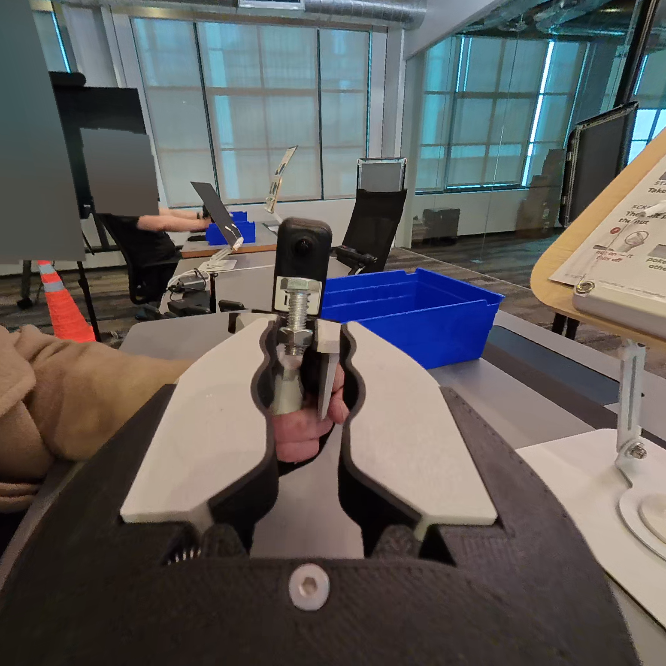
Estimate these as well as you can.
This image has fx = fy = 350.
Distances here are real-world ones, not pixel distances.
Q: Tell me the distance between the spot at pixel 136,343 and the spot at pixel 310,95. No need to be exact. Say it as you would aloud.
A: seventeen feet
Q: If you stretched a string from the spot at pixel 240,389 straight to the spot at pixel 282,73, how long would it be? No need to be exact. Say it as you would aloud.
A: eighteen feet
Q: Tell me how far into the scene the spot at pixel 148,276 sits, measured from the camera. No need to be exact. Say it as you would aloud.
A: seven feet
Q: How far away from the viewer does the spot at pixel 282,73 sit? No need to be exact. Say it as you would aloud.
A: fifteen feet
